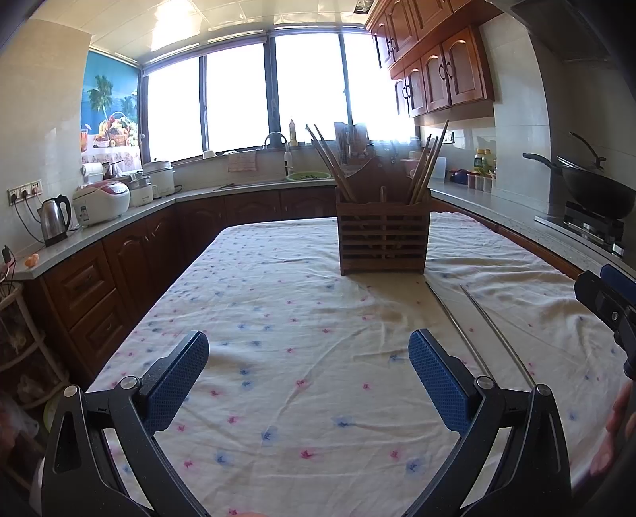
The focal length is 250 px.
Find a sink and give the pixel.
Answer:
(278, 179)

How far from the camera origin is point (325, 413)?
0.165 metres

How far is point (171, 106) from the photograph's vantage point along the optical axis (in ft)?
5.761

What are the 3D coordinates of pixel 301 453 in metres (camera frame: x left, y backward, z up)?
(0.003, -0.133, -0.134)

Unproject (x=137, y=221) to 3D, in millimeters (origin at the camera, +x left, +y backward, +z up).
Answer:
(867, -1041, 204)

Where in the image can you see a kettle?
[53,218]

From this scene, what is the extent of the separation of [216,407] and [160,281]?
1316 mm

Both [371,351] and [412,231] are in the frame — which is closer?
[371,351]

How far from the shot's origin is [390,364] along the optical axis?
206 millimetres

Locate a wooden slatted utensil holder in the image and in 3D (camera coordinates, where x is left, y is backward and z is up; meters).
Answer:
[382, 235], at (-0.115, -0.355, 0.039)

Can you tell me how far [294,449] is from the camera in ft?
0.446

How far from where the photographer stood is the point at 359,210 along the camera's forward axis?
0.346m

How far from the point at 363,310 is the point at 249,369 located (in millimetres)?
154

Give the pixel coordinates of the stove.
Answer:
(586,229)

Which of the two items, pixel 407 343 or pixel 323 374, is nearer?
pixel 323 374

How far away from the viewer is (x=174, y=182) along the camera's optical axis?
1.884 m

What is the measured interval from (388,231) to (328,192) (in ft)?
3.709

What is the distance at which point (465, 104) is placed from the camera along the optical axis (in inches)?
33.75

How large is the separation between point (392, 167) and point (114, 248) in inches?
44.13

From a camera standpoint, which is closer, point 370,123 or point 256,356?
point 256,356

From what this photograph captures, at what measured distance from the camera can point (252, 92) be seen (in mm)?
1778
